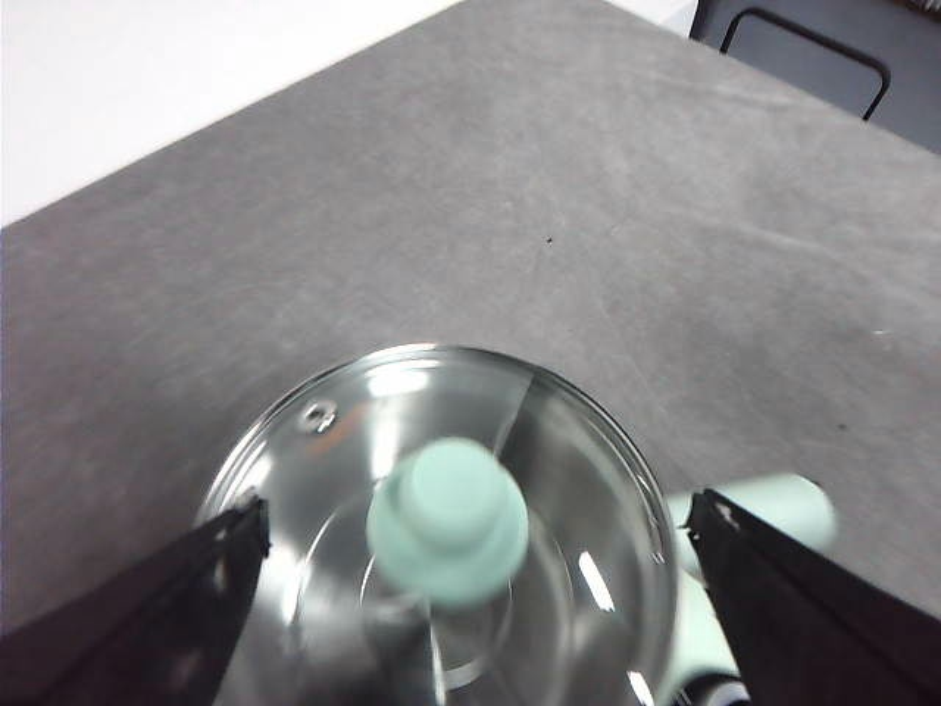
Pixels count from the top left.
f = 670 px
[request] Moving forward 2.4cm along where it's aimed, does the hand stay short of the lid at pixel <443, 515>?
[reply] yes
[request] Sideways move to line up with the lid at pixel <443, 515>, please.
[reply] left 12mm
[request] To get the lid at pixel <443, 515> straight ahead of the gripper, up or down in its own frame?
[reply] down
